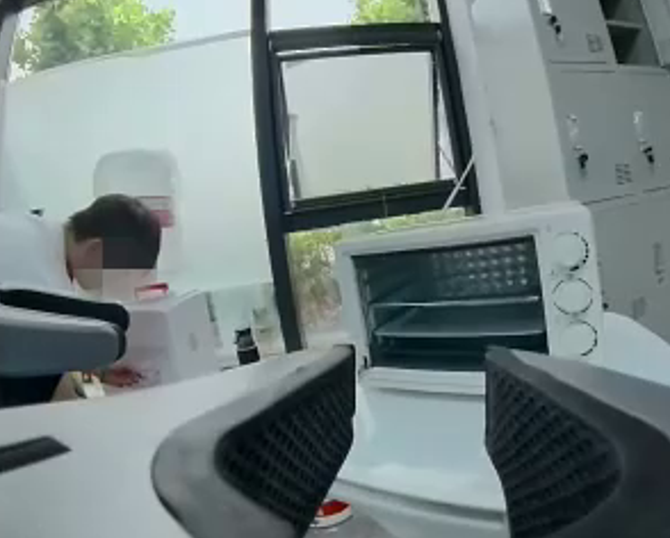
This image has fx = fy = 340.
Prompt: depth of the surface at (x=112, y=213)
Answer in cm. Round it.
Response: around 80 centimeters

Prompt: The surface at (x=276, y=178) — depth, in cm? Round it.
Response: around 148 centimeters

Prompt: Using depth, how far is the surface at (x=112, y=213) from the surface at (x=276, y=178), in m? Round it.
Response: around 0.79 meters

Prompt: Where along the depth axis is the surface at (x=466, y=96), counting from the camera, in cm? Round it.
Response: around 136 centimeters

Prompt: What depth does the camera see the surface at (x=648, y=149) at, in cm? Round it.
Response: around 78 centimeters

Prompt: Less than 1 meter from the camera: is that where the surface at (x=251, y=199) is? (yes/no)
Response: no

